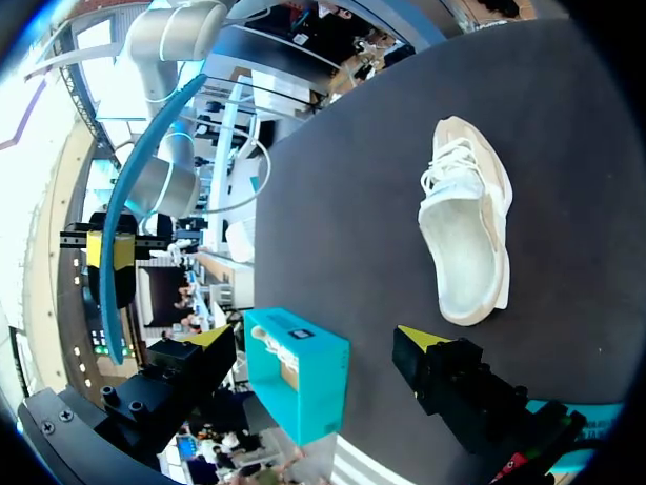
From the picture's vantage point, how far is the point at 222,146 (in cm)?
205.4

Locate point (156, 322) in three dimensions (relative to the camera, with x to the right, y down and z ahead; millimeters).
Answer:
(-5130, 2468, 5124)

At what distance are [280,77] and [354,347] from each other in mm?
2117

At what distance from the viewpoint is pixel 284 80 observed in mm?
1628

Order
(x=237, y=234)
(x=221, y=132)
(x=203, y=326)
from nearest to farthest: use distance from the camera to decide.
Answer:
(x=237, y=234) → (x=221, y=132) → (x=203, y=326)

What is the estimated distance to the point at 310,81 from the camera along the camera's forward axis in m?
1.68

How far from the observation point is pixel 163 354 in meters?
0.06

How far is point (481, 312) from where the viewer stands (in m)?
0.18

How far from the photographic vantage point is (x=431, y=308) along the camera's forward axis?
12.96 inches

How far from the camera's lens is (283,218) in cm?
77.0

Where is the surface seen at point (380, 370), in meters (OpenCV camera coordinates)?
(0.122, 0.267, 0.399)

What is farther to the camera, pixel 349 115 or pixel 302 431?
pixel 349 115

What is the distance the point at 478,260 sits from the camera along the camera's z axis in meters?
0.20

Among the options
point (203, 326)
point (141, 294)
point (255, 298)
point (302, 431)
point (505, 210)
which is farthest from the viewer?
point (141, 294)

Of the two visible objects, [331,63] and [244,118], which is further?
[244,118]

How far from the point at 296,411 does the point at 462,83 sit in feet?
3.00

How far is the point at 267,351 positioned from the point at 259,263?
15.31 inches

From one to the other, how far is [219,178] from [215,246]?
2.308ft

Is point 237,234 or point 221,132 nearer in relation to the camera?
point 237,234

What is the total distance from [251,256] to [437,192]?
4.115 feet

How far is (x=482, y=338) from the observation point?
248 mm

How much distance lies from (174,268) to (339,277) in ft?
22.71

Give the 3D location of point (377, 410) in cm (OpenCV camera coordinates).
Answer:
(12.6, 37.9, 38.6)
